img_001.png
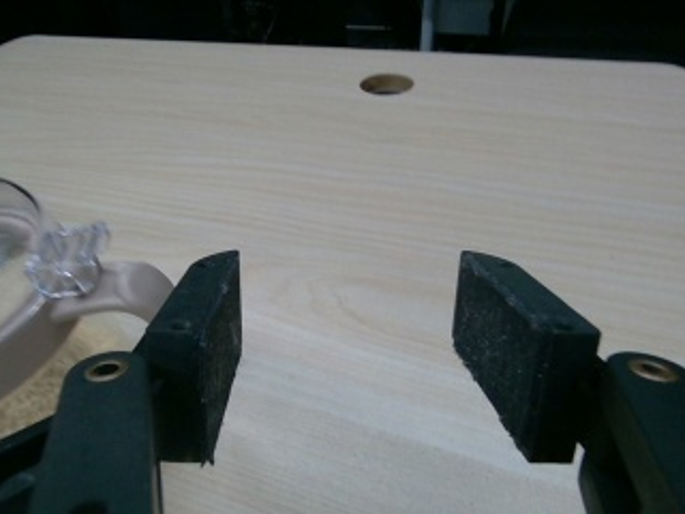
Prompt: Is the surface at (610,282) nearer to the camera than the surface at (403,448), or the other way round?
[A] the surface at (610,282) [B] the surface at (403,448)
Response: B

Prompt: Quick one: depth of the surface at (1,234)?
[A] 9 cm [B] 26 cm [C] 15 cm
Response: C

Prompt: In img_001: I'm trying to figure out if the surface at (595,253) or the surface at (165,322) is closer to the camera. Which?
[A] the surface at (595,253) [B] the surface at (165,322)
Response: B

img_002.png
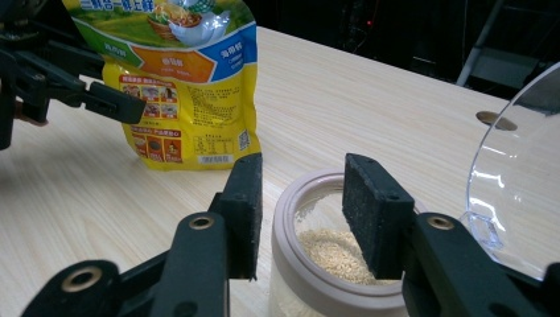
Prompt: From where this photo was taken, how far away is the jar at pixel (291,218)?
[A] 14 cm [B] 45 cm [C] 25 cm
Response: A

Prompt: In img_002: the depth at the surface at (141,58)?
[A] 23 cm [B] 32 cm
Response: A

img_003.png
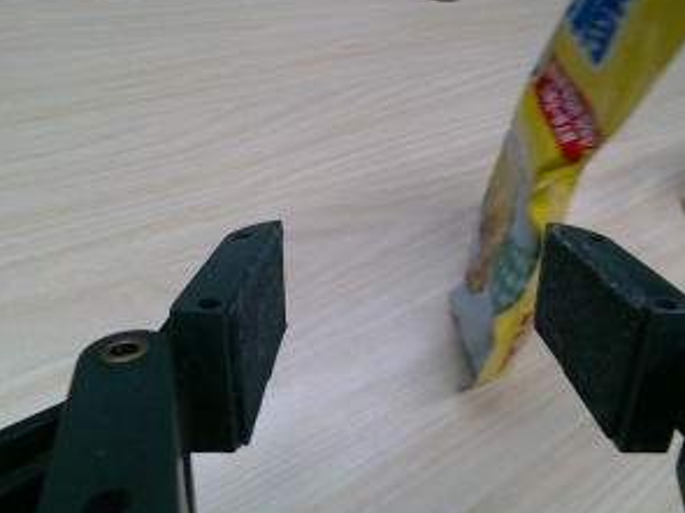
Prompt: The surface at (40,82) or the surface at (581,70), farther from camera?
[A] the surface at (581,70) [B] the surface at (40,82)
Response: B

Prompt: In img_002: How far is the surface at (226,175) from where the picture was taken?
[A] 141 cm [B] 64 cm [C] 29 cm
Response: C

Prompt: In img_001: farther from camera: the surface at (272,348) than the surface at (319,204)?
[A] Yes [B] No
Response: B

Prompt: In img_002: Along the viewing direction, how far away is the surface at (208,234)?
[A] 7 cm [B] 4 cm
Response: A

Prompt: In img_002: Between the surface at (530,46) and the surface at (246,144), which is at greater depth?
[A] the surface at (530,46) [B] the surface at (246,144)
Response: A

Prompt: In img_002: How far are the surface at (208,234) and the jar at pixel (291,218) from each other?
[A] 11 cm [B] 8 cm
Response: B

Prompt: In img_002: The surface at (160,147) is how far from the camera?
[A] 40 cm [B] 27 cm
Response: B

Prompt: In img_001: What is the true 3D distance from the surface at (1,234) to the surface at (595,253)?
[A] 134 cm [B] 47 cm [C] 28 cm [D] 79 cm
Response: C

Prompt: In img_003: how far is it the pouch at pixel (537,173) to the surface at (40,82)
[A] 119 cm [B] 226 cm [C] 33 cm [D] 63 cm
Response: C

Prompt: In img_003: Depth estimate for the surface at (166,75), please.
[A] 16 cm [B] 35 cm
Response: B

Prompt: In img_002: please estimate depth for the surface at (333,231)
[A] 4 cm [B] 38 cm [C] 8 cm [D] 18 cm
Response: D

